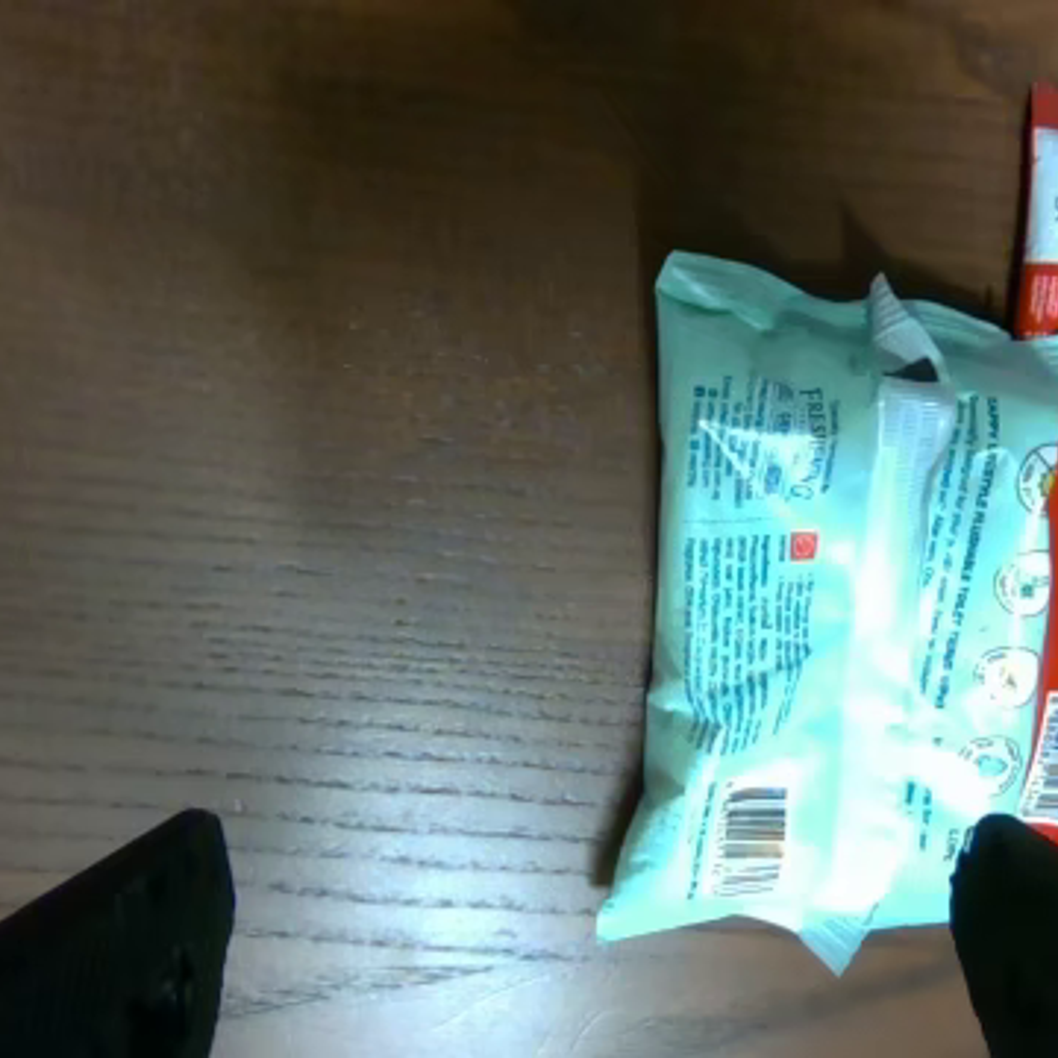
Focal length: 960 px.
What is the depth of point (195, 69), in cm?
15.5
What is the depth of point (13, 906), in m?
0.178
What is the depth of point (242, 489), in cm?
16.9
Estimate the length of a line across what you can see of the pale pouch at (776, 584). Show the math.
Physical size: about 11.7 cm
Edge pixels: (736, 914), (811, 299)
Apparent size = sqrt((811 - 736)^2 + (914 - 299)^2) = 620 px
